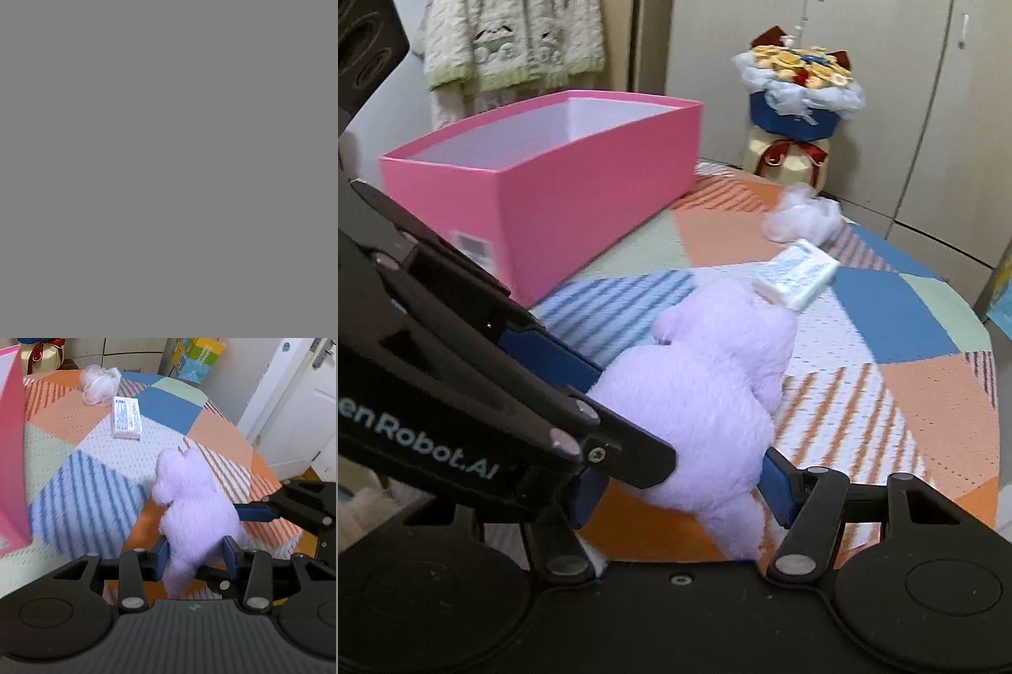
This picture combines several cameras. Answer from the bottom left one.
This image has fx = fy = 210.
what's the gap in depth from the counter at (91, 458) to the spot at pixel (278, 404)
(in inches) It's 16 inches deeper.
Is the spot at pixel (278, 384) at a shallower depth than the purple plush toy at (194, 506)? no
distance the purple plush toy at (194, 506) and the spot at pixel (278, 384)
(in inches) roughly 27 inches
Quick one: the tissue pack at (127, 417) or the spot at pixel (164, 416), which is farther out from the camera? The spot at pixel (164, 416).
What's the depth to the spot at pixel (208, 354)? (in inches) The camera is 24 inches from the spot at pixel (208, 354).
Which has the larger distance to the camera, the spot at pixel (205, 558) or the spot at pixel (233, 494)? That's the spot at pixel (233, 494).
